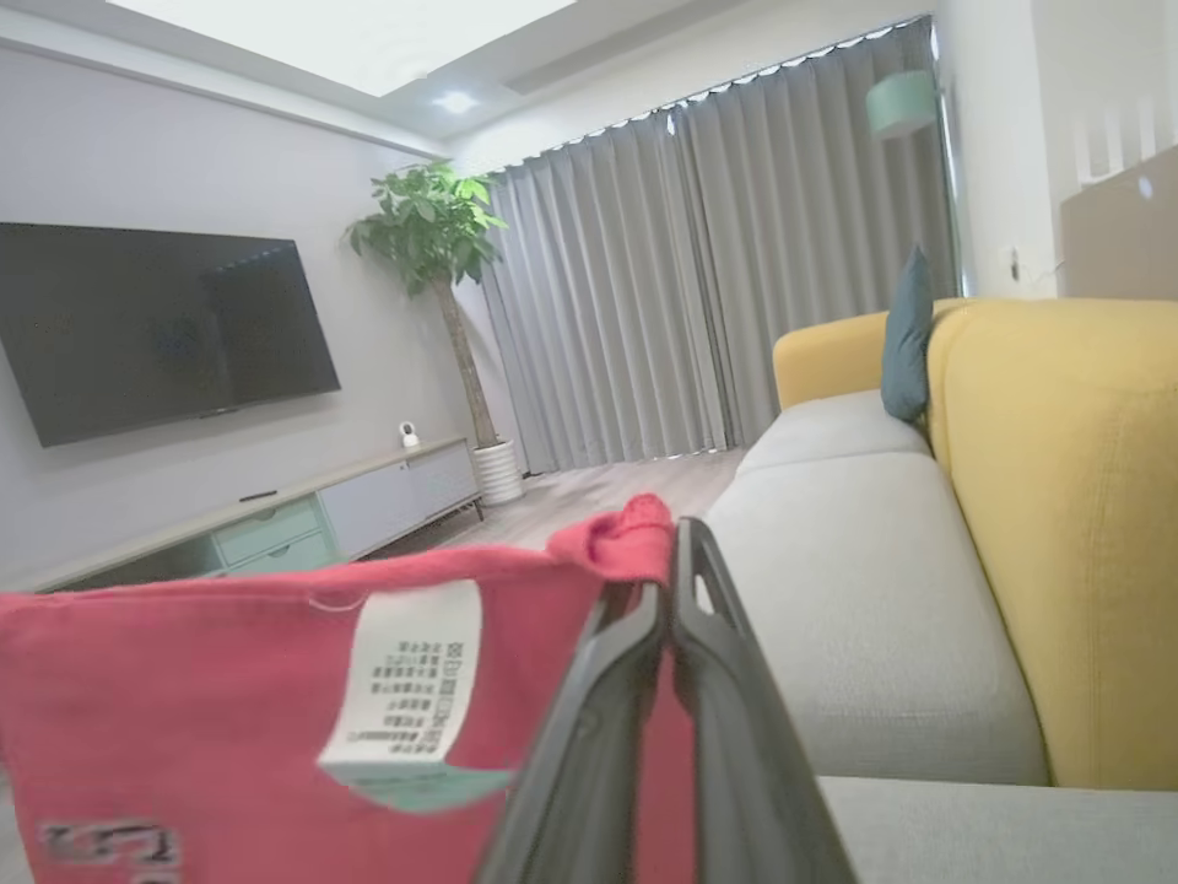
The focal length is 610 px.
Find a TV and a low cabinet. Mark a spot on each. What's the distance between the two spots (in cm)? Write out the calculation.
TV: at (147, 325), depth: about 223.5 cm
Low cabinet: at (284, 529), depth: about 236.4 cm
Offset across the image: about 90.5 cm
Depth offset = 236.4 - 223.5 = 12.9 cm
Distance = sqrt(offset across the image^2 + depth offset^2) = sqrt(90.5^2 + 12.9^2) = 91.4 cm
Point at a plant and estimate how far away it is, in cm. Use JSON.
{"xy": [430, 233], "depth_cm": 333.1}
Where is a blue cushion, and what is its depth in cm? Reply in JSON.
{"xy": [908, 333], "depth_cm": 175.3}
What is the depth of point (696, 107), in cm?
356.1
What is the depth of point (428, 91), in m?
3.45
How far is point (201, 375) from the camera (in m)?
2.40
